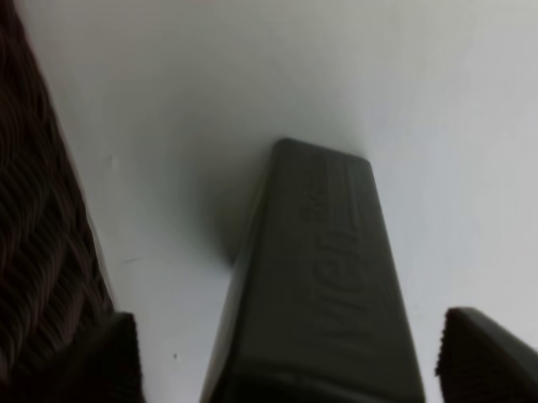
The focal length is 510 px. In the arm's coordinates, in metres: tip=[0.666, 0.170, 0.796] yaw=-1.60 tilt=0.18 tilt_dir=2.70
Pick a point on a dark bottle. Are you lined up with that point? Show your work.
Dark bottle: at (319, 278)
Where the gripper would land: (294, 198)
Gap right in the picture ≈ 0.006 m
Gap up in the picture ≈ 0.024 m (as if seen from straight overhead; perspective puts the point's pixel below the landing spot)
Picture right, in the arm's axes = (cos(yaw), sin(yaw)) = (cos(-1.60), sin(-1.60)) = (-0.029, -1.000)
Picture up, in the arm's axes = (-sin(yaw), cos(yaw)) = (1.000, -0.029)
Move = gap right · picture right + gap up · picture up = 0.006 · (-0.029, -1.000) + 0.024 · (1.000, -0.029) = (0.024, -0.007) m
Goal = tip + move = (0.666, 0.170) + (0.024, -0.007) = (0.690, 0.163) m
Distance to move = √(0.024² + (-0.007)²) = 0.025 m
Lined up (within 0.02 m)? 0.025 ≥ 0.02, so no
